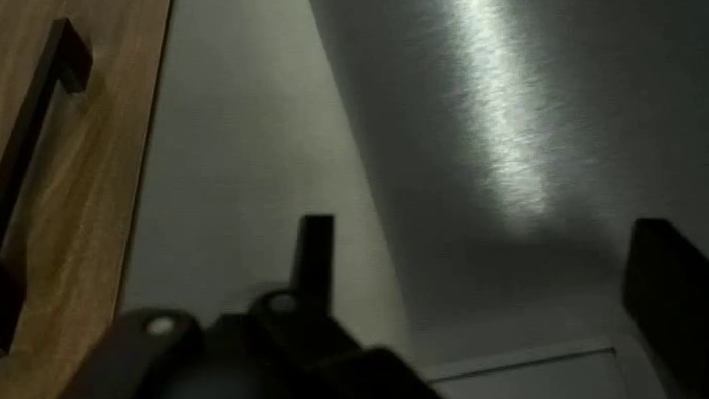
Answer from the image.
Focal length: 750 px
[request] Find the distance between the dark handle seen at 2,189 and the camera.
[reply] approximately 34.3 cm
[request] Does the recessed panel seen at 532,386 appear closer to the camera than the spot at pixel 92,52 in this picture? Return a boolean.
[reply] true
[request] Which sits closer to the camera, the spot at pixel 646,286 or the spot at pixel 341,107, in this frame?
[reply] the spot at pixel 646,286
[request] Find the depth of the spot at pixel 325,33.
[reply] approximately 40.4 cm
